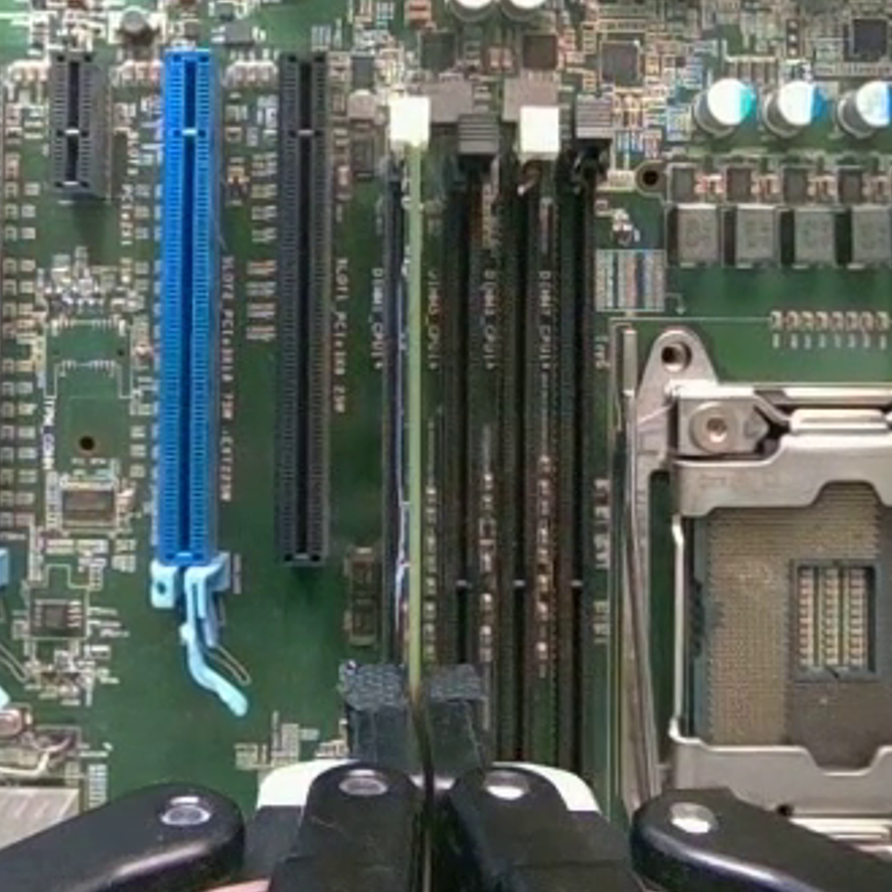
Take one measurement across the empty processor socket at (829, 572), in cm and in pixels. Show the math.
True size ≈ 7.7 cm
Endpoints: (829, 386), (829, 817)
Size in pixels = 817 − 386 = 431 px
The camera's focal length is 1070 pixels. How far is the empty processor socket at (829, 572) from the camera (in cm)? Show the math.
Depth = focal length × true size ÷ size in pixels = 1070 × 7.7 ÷ 431 = 19.1 cm
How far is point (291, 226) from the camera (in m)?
0.19
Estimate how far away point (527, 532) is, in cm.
19.3
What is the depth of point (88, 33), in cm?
20.0
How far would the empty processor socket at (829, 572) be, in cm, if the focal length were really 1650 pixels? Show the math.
Depth = focal length × true size ÷ size in pixels = 1650 × 7.7 ÷ 431 = 29.5 cm
